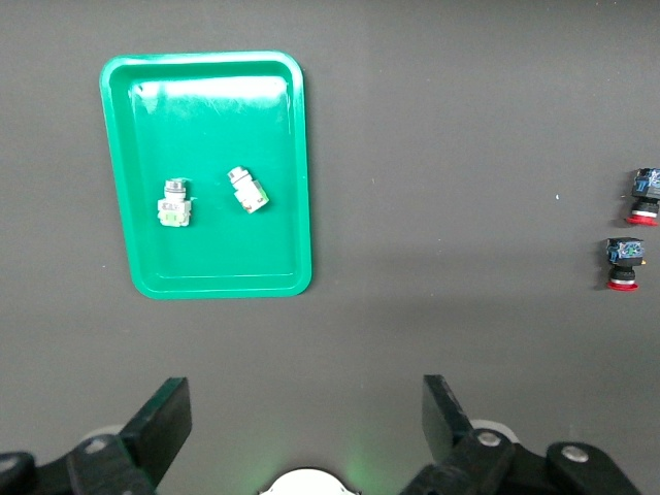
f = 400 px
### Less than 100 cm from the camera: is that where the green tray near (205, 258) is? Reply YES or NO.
YES.

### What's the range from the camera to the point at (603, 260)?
Around 59.9 cm.

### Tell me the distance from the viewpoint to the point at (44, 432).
Around 68.7 cm.

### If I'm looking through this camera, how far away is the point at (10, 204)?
Around 58.3 cm.

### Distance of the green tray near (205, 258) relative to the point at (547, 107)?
Around 53.1 cm.

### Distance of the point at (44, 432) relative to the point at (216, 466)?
Around 30.0 cm.

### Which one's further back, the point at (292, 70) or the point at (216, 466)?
The point at (216, 466).

